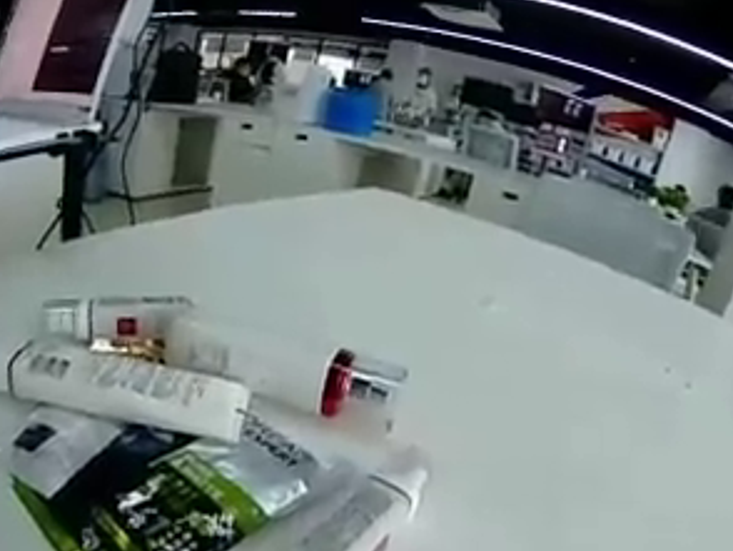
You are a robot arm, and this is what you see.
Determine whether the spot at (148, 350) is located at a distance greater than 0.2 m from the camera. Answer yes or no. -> Yes
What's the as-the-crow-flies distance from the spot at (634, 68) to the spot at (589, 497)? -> 5.70 m
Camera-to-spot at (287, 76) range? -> 3.03 m
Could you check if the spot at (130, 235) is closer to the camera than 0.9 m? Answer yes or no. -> Yes
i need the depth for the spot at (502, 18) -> 5.11 m
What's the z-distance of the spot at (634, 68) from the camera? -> 4.75 m
